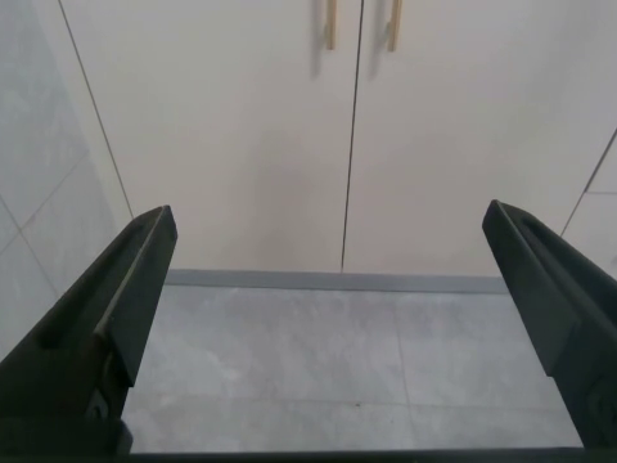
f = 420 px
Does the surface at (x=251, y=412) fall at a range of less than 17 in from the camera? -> No.
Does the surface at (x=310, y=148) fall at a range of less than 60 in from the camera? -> Yes.
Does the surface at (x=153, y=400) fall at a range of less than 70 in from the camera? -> Yes.
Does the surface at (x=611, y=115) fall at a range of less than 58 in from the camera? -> Yes.
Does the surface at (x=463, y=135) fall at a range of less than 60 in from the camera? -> Yes.
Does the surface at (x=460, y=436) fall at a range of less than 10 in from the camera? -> No.
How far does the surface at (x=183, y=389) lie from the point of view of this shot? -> 32.3 in.
